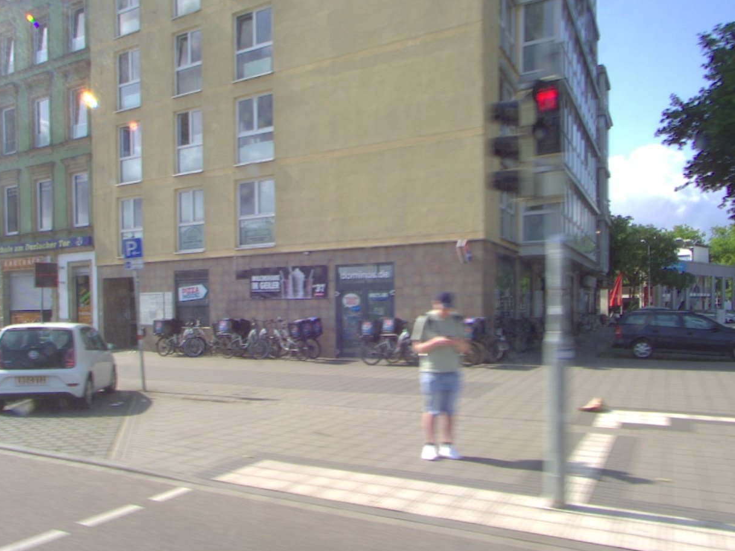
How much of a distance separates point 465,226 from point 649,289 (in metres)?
63.3

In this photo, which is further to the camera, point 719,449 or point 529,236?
point 529,236

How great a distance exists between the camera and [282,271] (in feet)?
63.1

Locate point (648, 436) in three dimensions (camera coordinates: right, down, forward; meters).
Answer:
(3.67, 2.04, 7.98)

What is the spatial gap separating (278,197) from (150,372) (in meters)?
6.86

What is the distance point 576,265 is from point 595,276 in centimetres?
1649

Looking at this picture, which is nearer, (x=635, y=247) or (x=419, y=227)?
(x=419, y=227)

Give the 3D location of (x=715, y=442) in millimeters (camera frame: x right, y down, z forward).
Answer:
(4330, 2021, 7651)

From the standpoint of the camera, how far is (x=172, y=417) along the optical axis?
9.04 meters

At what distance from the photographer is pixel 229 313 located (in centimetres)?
2016

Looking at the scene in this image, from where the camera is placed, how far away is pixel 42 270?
2384 centimetres

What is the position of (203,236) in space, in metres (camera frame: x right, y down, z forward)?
(-5.81, -1.34, 20.62)

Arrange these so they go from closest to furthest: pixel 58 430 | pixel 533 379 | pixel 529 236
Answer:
pixel 58 430
pixel 533 379
pixel 529 236

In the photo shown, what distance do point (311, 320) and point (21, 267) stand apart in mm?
14916

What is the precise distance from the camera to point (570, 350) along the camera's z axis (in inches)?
898

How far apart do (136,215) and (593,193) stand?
83.4 ft

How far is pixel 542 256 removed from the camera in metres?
20.2

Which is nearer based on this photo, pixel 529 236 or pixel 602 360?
pixel 602 360

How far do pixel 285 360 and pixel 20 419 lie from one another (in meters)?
9.54

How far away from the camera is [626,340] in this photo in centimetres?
1935

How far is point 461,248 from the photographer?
1674 centimetres

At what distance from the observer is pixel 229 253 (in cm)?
2010

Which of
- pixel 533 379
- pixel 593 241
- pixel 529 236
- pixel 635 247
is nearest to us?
pixel 533 379
